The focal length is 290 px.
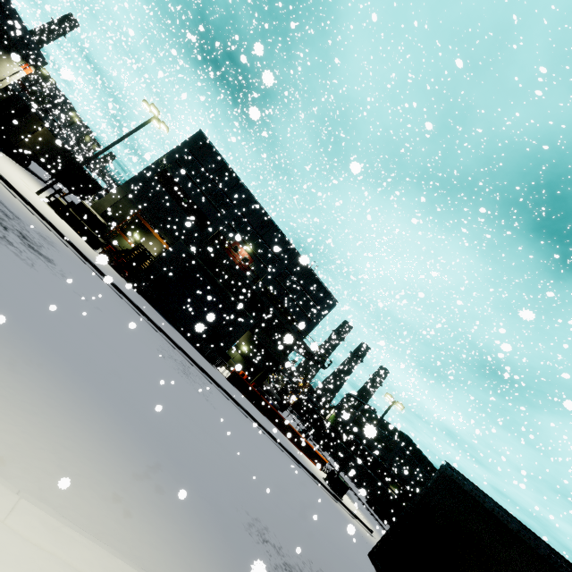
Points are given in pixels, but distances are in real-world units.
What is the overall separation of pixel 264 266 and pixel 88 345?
25.3 metres

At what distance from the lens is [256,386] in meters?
32.6

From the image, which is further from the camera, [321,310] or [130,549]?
[321,310]

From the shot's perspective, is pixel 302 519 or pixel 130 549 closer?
pixel 130 549

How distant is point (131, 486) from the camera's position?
4965 mm

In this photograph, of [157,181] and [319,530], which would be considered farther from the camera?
[157,181]

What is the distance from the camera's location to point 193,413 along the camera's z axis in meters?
10.8

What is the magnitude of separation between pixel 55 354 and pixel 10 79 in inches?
2280

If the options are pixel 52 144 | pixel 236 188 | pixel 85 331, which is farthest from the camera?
pixel 236 188

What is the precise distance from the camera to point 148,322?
55.9 ft

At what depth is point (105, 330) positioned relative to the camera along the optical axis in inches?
396

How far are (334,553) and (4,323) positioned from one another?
45.1 feet

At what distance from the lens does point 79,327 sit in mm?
8438

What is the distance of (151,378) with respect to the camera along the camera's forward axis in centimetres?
1007

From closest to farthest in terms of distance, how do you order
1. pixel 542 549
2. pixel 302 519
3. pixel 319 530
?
pixel 542 549
pixel 302 519
pixel 319 530

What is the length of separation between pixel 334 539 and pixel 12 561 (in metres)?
14.8

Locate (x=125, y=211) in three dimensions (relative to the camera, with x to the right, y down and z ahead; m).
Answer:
(-15.61, -7.26, 27.83)

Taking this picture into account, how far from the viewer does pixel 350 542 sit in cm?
1517

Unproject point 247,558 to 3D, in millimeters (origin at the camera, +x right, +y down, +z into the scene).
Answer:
(-836, 5851, 6148)

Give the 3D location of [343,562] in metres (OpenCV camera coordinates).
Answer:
(2.31, 11.10, 11.48)

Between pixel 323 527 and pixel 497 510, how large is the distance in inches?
404

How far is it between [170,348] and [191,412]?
681cm

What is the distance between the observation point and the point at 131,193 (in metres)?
28.0
